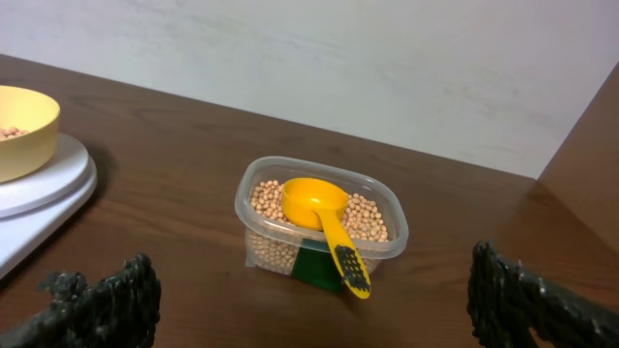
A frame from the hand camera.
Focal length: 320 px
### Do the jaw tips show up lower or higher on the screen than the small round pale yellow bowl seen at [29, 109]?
lower

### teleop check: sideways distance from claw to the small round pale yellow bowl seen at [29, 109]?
27.2 cm left

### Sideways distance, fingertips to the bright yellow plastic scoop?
0.5 cm right

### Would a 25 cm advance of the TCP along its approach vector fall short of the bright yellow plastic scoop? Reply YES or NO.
NO

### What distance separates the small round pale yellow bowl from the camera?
30.4 cm

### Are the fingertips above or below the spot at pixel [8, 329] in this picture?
above

